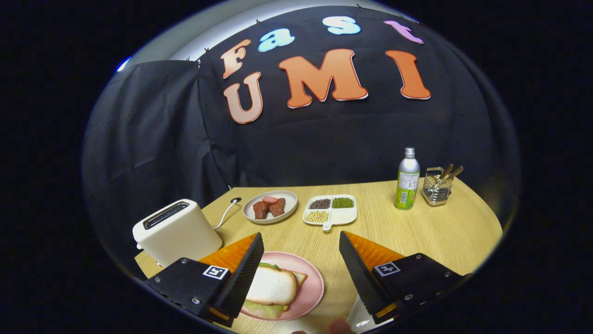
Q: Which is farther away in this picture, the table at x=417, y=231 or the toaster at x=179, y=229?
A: the table
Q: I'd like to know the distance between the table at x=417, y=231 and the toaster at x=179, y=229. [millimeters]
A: 563 mm
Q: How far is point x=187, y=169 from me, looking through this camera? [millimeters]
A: 882 mm
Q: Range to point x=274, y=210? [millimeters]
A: 499 mm
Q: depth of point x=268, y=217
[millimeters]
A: 483 mm
